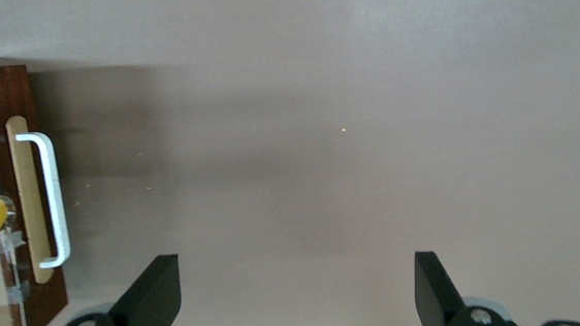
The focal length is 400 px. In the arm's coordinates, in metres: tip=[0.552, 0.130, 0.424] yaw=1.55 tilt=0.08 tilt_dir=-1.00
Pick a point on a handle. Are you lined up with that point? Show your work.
Handle: pixel (47, 157)
Where the gripper would land: (332, 109)
Gap right in the image ≈ -0.326 m
Gap up in the image ≈ -0.032 m
Image right, in the arm's axes = (cos(yaw), sin(yaw)) = (cos(1.55), sin(1.55)) = (0.021, 1.000)
Image up, in the arm's axes = (-sin(yaw), cos(yaw)) = (-1.000, 0.021)
Move = gap right * image right + gap up * image up = -0.326 * (0.021, 1.000) + (-0.032) * (-1.000, 0.021) = (0.025, -0.327) m
Goal = tip + move = (0.552, 0.130) + (0.025, -0.327) = (0.577, -0.197) m
Length of the move = sqrt(0.025^2 + (-0.327)^2) = 0.328 m
Lined up (within 0.02 m)? 0.328 >= 0.02, so no
